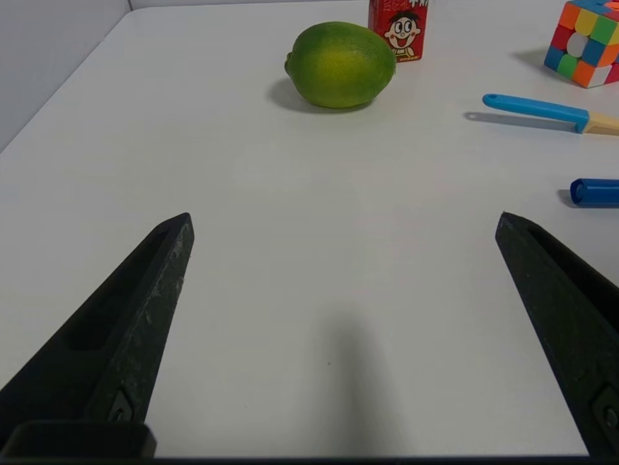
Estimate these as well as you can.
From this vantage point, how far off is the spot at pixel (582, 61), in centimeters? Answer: It's roughly 35.7 centimeters from the lens.
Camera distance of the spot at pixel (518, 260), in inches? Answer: About 4.3 inches.
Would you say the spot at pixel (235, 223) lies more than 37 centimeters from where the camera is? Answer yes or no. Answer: No
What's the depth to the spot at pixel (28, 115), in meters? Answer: Depth: 0.354 meters.
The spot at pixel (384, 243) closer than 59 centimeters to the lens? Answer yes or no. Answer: Yes
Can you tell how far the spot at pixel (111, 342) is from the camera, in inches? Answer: That's 3.0 inches.
